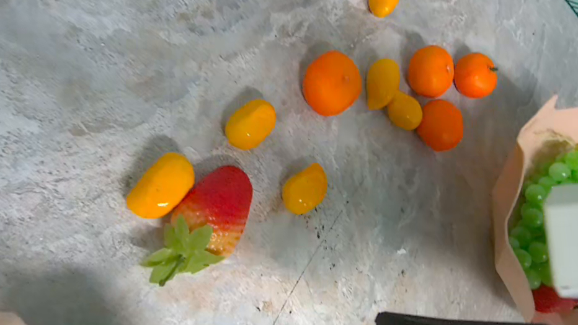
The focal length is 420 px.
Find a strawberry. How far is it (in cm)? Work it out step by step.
Location: (202, 234)
Edge pixels: (177, 272), (240, 169)
Size in pixels = sqrt((240 - 177)**2 + (272 - 169)**2) = 121 px
True size ~ 6.6 cm
Depth = focal length * true size / size in pixels = 420 * 6.6 / 121 = 22.9 cm
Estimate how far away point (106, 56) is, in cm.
23.1
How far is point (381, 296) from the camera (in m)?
0.34
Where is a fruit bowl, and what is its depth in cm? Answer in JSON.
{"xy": [554, 131], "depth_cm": 44.8}
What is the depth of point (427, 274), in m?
0.37
